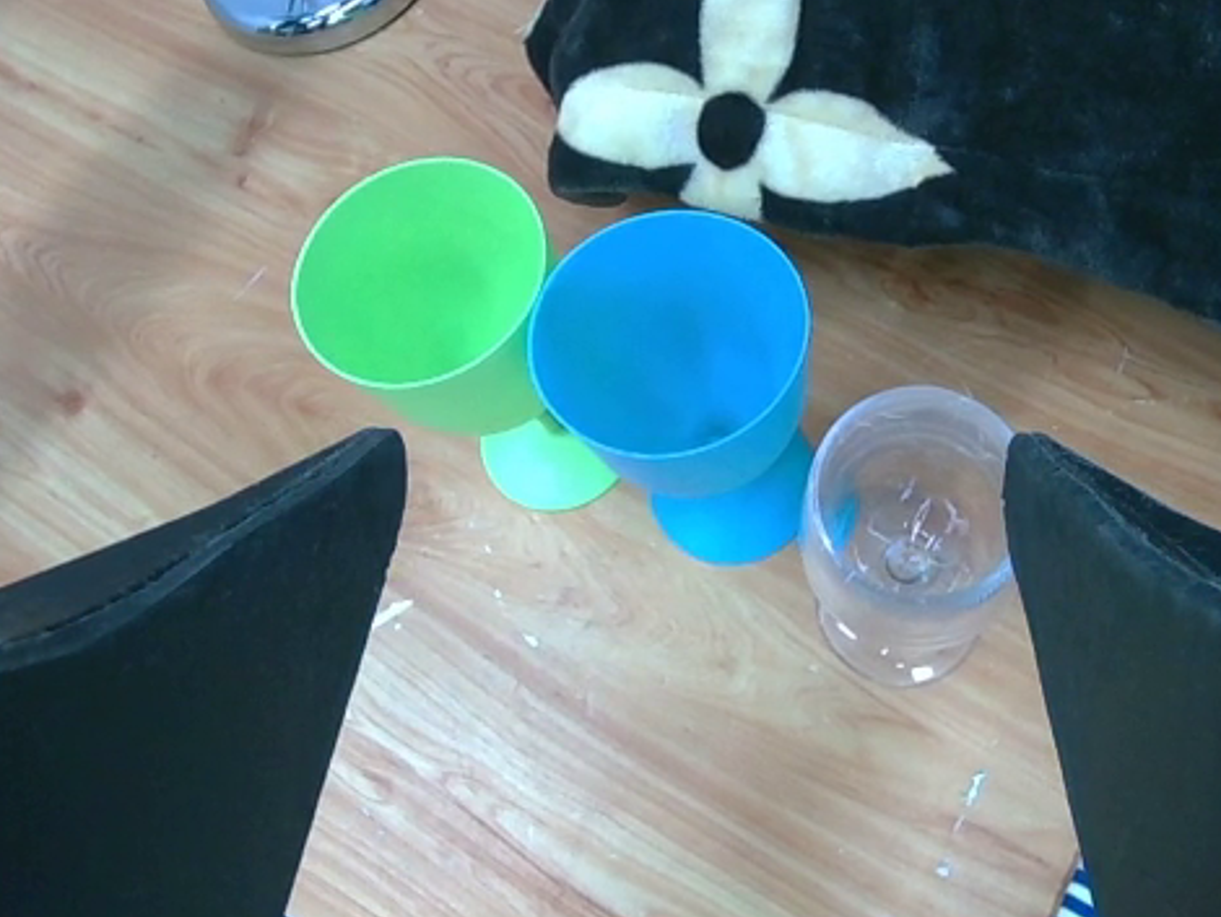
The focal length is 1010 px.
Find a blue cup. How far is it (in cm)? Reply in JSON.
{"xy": [674, 326], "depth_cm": 35.4}
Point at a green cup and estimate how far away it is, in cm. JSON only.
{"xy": [424, 266], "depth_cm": 36.9}
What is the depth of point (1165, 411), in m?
0.45
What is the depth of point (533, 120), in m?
0.55
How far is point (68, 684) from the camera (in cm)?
7.5
